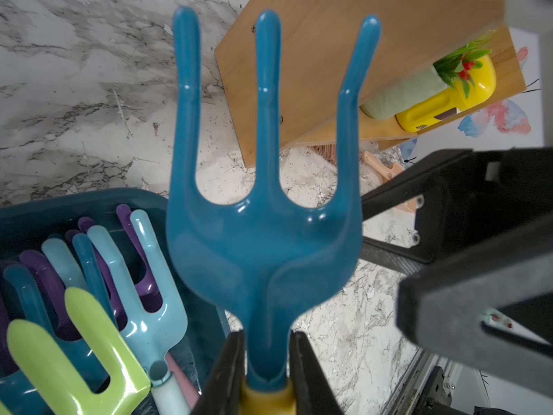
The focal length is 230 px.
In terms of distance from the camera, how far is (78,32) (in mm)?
206

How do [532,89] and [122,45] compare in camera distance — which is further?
[532,89]

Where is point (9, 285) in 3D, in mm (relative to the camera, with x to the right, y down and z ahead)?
(-182, 49, 146)

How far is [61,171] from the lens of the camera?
0.180 m

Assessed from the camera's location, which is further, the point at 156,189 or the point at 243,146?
the point at 243,146

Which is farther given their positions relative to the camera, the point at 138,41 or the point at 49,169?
the point at 138,41

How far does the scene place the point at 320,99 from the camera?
215mm

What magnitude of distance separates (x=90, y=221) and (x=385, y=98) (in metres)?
0.353

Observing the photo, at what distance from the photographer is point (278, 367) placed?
72 millimetres

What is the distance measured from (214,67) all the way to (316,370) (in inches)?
12.77

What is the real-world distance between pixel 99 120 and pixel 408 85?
0.346 metres

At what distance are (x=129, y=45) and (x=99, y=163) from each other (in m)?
0.124

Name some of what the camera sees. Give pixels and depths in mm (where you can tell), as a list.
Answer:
- rake [262, 251]
- green fork [120, 380]: 140 mm
- light blue fork [159, 326]: 169 mm

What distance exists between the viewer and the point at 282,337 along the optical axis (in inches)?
3.12

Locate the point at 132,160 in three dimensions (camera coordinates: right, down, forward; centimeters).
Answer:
(-13.9, -4.2, 21.5)

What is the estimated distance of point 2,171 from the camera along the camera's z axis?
0.520 feet

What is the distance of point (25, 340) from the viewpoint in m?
0.118

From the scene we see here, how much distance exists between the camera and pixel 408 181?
4.26 inches
